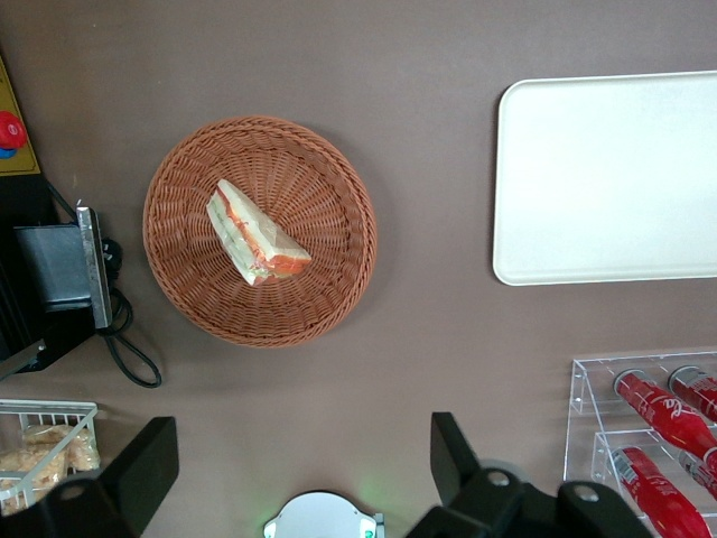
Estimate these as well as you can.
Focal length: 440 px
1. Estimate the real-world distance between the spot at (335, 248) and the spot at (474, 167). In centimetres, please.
21.1
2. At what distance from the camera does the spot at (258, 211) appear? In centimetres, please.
54.0
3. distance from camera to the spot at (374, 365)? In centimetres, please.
65.4
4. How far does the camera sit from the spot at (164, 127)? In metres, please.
0.555
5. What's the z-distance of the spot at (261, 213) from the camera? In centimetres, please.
54.0
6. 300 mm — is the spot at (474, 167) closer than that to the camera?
no
